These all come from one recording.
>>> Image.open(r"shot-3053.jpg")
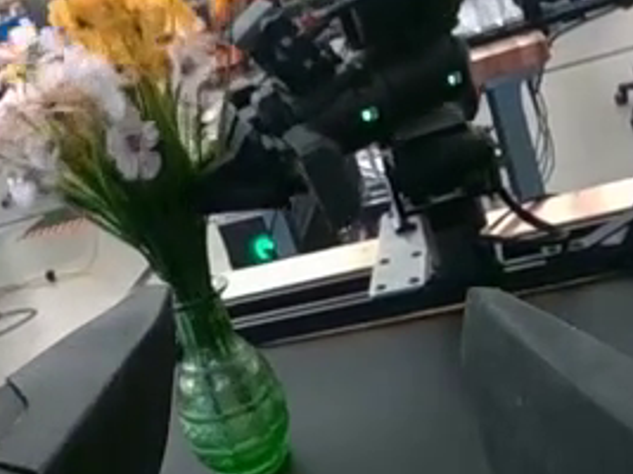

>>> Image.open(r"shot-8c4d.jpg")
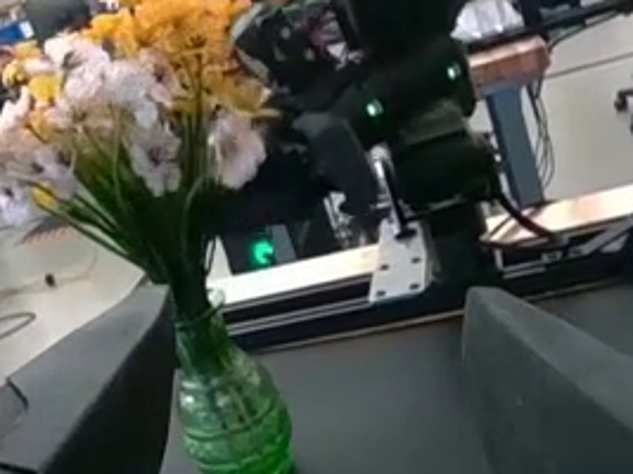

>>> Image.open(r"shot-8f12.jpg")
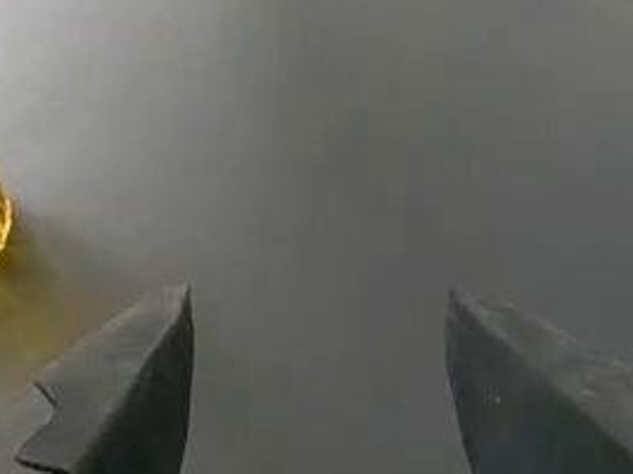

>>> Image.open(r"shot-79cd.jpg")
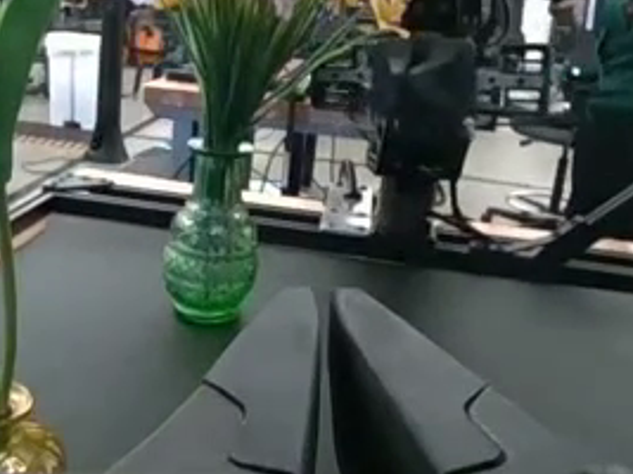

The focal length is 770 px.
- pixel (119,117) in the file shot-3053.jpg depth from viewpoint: 388 mm
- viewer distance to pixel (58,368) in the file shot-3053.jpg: 76 mm
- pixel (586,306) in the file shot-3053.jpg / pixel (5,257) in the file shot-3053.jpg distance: 5455 mm
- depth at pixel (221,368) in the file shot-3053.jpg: 516 mm
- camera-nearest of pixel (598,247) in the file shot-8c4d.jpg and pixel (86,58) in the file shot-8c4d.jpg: Pixel (86,58) in the file shot-8c4d.jpg
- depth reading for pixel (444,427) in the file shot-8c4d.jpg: 536 mm
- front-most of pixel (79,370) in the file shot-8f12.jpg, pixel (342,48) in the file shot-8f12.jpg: Pixel (79,370) in the file shot-8f12.jpg
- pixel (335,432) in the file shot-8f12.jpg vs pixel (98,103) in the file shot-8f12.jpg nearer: Pixel (335,432) in the file shot-8f12.jpg
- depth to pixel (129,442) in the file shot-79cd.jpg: 443 mm
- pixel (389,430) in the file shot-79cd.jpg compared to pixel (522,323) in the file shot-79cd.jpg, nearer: Pixel (389,430) in the file shot-79cd.jpg
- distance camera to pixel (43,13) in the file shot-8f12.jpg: 381 mm
